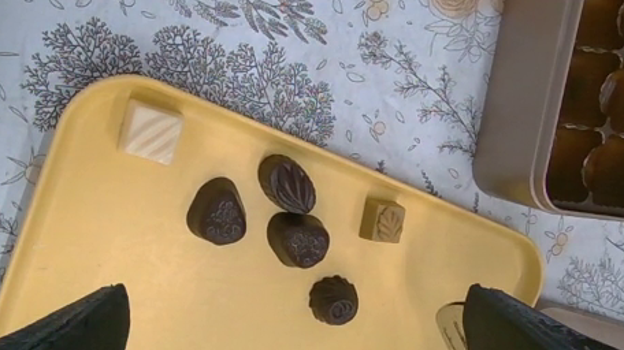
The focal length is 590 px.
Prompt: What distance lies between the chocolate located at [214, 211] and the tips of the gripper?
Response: 157 millimeters

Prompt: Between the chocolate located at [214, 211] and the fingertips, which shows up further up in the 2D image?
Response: the chocolate located at [214, 211]

